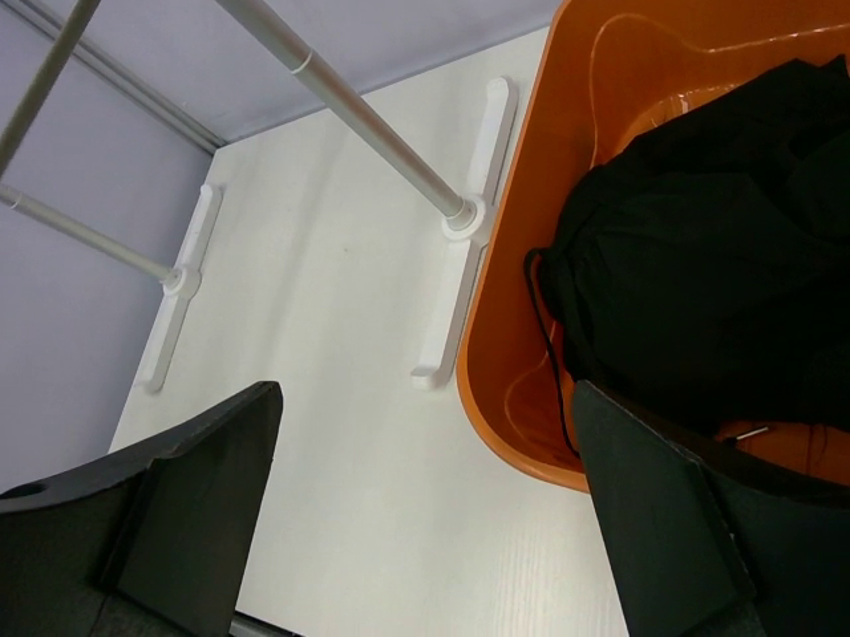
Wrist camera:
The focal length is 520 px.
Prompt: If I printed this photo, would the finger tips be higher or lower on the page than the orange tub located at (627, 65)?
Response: lower

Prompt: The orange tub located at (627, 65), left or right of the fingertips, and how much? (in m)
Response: 0.168 meters to the right

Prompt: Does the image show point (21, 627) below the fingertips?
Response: yes

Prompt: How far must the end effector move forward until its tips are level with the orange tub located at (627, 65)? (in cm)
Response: approximately 36.2 centimeters

